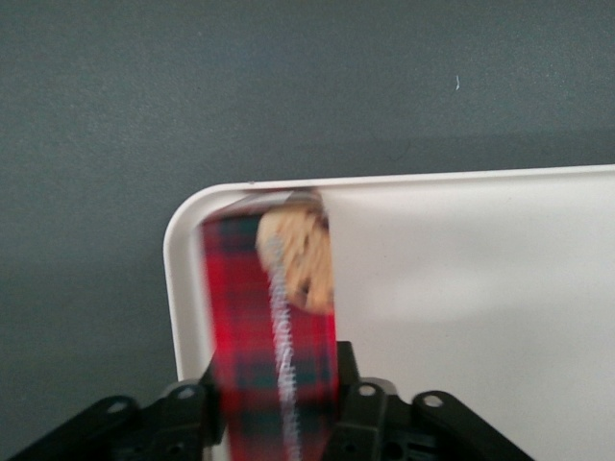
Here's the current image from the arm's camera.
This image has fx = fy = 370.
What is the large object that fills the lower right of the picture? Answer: It is a white tray with rounded corners.
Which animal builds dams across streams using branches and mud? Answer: The beaver builds dams across streams using branches and mud.
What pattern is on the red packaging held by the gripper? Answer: A tartan plaid pattern
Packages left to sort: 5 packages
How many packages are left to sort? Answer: There are 5 packages left to sort.
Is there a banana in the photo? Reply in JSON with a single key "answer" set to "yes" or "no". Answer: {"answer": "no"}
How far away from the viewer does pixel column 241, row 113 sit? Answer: About 19.2cm.
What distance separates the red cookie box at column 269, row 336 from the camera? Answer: About 10.2cm.
